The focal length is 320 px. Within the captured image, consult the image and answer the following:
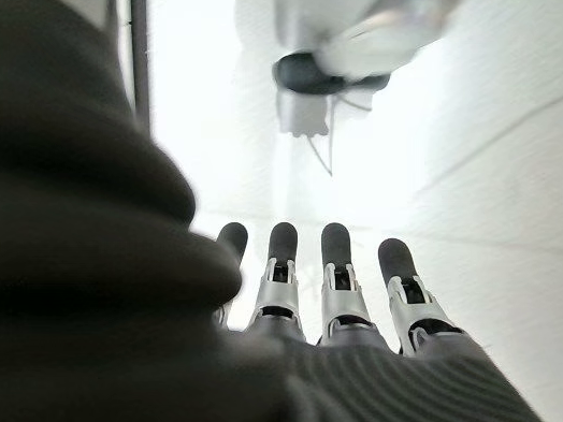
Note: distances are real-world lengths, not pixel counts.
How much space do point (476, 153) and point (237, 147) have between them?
0.396m

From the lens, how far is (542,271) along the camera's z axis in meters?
0.545

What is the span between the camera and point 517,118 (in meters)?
0.504

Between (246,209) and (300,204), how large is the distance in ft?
0.326

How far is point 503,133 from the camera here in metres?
0.512

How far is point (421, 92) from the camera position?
20.24 inches

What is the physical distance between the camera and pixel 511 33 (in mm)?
473

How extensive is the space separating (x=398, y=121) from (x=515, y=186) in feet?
0.720

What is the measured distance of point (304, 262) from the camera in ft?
1.947

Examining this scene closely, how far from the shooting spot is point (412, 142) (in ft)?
1.755

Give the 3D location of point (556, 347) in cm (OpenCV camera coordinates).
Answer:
(49.8, 24.8, 56.3)

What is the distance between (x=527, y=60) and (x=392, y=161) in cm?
23.0

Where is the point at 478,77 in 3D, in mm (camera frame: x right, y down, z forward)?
(301, -202, 497)

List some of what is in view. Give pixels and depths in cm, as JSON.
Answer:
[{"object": "pale floor", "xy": [542, 214], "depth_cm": 52.9}]

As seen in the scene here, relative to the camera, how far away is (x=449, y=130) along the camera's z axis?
524 millimetres
